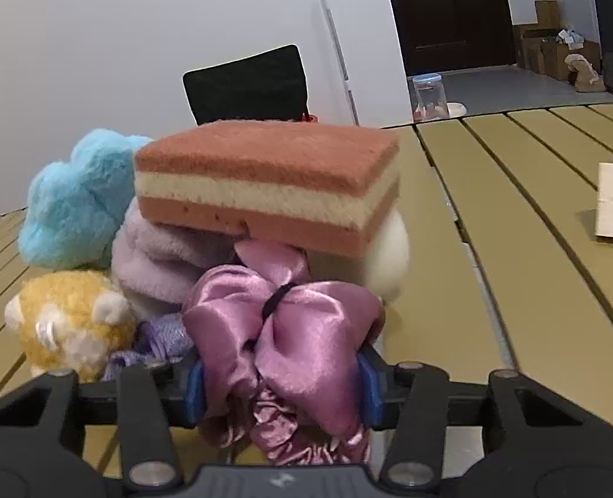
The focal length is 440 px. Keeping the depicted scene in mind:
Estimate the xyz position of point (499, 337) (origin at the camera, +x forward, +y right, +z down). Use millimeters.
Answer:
(190, 91, 41)

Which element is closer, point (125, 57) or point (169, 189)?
point (169, 189)

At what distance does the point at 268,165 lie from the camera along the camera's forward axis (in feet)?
0.476

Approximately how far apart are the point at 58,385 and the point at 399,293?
179 mm

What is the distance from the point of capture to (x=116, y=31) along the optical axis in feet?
5.162

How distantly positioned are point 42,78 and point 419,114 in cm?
172.9

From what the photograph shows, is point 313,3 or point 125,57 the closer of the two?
point 313,3

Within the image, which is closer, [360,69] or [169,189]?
[169,189]

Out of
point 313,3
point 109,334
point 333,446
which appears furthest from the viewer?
point 313,3

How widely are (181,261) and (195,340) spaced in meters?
0.074

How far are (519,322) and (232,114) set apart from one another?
1170mm

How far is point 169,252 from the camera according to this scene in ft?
0.586

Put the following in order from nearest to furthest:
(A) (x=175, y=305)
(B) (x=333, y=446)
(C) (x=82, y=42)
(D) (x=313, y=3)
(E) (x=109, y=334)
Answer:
(B) (x=333, y=446) < (E) (x=109, y=334) < (A) (x=175, y=305) < (D) (x=313, y=3) < (C) (x=82, y=42)

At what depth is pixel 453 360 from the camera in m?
0.181

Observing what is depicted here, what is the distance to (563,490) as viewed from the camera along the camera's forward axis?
4.8 cm

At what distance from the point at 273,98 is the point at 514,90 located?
221.9 cm

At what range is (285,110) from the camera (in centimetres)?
121.6

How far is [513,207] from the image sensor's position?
28.4 cm

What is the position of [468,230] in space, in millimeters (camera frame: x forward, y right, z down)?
(272, 105, -12)

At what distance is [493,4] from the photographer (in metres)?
3.183

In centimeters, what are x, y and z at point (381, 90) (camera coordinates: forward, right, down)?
(160.5, 29.4, -60.9)

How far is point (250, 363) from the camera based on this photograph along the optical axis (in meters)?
0.113

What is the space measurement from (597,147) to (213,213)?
37.3 cm
